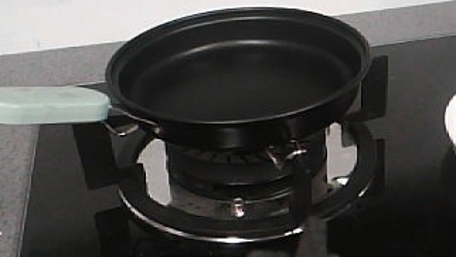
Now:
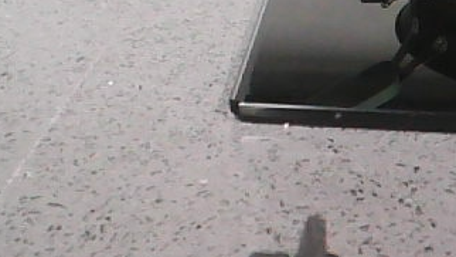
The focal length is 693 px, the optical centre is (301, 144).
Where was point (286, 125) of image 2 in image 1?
out of view
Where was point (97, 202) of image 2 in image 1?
out of view
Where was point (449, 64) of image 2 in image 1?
out of view
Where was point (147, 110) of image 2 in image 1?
out of view
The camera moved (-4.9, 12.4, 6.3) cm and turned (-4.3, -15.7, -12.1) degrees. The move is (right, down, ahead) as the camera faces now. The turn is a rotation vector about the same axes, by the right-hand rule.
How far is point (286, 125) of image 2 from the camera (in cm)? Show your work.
Same point in image 1: out of view, so can't triangulate
Depth ≈ 23.1 cm
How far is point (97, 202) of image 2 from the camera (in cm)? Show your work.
Same point in image 1: out of view, so can't triangulate
Depth ≈ 19.9 cm
